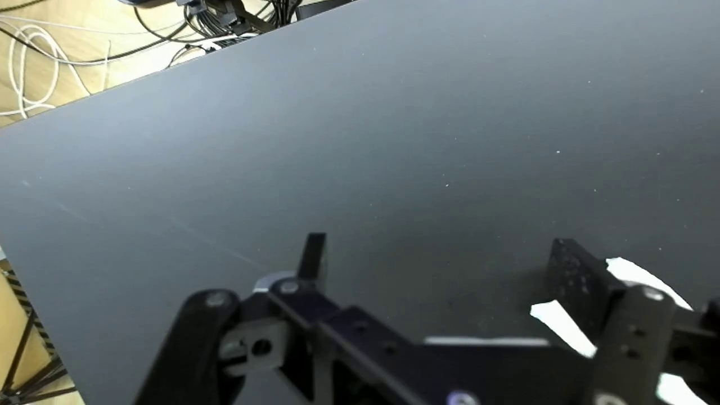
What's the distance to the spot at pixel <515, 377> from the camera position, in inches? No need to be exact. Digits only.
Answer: 3
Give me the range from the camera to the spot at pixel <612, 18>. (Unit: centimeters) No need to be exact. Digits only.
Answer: 41
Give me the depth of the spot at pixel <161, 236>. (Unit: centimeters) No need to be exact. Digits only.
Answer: 52
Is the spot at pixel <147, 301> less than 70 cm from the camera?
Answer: yes
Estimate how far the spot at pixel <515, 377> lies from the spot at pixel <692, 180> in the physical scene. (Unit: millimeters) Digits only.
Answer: 475
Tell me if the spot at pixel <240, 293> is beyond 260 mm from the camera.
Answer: yes
